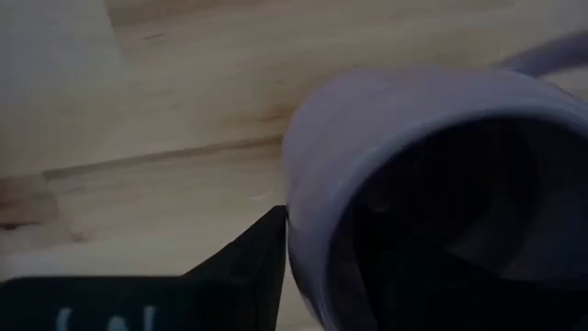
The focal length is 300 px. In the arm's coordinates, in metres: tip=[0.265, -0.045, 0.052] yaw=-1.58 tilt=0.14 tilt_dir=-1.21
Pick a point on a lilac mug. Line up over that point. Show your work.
Lilac mug: at (414, 175)
Where the gripper would land: (298, 167)
Offset right in the image ≈ 0.059 m
Offset up in the image ≈ 0.001 m
Image right, in the arm's axes = (cos(yaw), sin(yaw)) = (cos(-1.58), sin(-1.58)) = (-0.009, -1.000)
Image up, in the arm's axes = (-sin(yaw), cos(yaw)) = (1.000, -0.009)
Move = offset right × image right + offset up × image up = 0.059 × (-0.009, -1.000) + 0.001 × (1.000, -0.009) = (0.000, -0.059) m
New position = tip + move = (0.265, -0.045) + (0.000, -0.059) = (0.265, -0.104) m
Length of the move = √(0.000² + (-0.059)²) = 0.059 m
Already lined up (within 0.02 m)? 0.059 ≥ 0.02, so no
